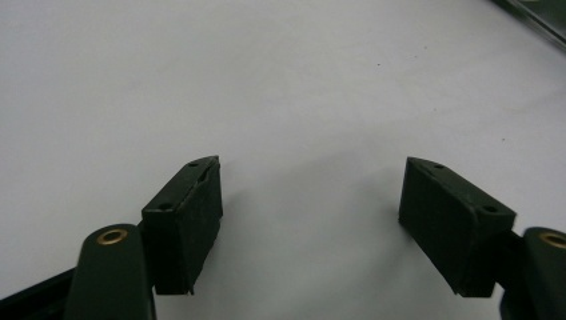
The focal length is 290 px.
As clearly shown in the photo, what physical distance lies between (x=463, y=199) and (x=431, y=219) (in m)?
0.016

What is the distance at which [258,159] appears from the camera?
16.7cm

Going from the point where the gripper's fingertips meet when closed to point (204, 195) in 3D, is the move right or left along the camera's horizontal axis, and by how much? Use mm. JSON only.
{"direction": "left", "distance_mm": 34}

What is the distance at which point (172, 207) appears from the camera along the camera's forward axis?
7.2 centimetres

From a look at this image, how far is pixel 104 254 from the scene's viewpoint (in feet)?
0.206

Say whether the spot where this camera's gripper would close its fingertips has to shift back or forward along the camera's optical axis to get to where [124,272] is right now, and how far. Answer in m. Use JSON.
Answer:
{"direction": "back", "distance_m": 0.055}

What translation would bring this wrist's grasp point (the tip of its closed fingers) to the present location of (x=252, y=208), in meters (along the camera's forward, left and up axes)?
(0.038, 0.025, -0.018)

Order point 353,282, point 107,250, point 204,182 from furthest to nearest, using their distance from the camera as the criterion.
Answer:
1. point 353,282
2. point 204,182
3. point 107,250

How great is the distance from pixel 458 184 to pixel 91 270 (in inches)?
3.96

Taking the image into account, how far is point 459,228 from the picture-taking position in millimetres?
81

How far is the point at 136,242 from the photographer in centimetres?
6.6

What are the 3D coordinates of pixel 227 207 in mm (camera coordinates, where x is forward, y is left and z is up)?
(151, 29, -25)

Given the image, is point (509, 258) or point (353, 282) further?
point (353, 282)

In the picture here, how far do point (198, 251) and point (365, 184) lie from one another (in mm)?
106

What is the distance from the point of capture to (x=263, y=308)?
0.127 meters

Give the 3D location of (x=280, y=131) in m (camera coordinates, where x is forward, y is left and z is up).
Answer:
(0.178, 0.001, 0.018)

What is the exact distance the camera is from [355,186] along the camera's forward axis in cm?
16.3

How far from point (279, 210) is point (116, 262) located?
0.321 ft

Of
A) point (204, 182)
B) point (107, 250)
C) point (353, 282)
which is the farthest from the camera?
point (353, 282)

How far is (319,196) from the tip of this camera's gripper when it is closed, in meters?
0.047

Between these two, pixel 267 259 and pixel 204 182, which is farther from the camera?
pixel 267 259

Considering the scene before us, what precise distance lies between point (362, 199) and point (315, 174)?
0.029 meters

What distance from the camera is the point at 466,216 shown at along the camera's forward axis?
79mm

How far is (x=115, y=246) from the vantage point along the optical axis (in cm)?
6.5

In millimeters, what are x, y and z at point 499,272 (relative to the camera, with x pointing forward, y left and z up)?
(77, -58, -30)

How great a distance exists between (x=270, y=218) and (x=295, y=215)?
1.3 cm
